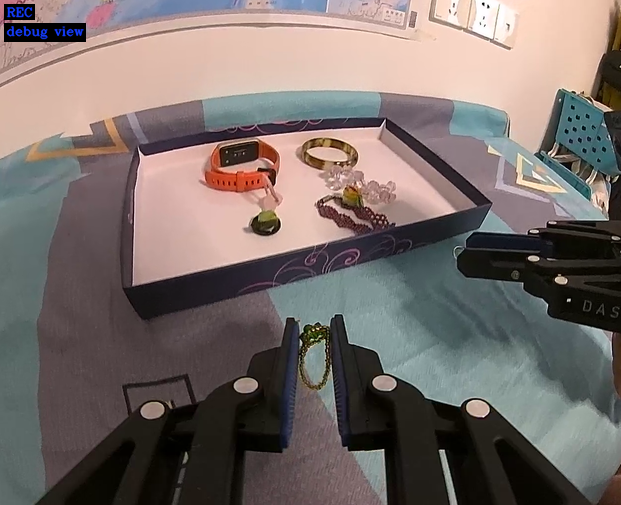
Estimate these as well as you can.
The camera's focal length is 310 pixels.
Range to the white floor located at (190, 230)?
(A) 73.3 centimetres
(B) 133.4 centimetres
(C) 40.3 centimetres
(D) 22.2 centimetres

D

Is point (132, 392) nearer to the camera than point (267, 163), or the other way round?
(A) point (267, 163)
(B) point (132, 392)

B

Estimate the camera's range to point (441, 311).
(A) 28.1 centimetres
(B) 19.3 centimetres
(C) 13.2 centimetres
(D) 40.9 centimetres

B

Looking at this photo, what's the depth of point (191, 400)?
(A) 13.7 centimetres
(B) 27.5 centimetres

A

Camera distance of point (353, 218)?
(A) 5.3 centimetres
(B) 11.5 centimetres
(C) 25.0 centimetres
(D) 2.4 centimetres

C

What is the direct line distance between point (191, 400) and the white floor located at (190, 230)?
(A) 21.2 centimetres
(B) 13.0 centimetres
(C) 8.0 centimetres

B

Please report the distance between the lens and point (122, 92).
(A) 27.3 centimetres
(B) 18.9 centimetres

A

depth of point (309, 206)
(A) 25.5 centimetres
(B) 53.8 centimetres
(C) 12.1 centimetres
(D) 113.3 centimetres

A

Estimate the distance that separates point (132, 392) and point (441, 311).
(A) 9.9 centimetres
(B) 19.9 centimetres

B

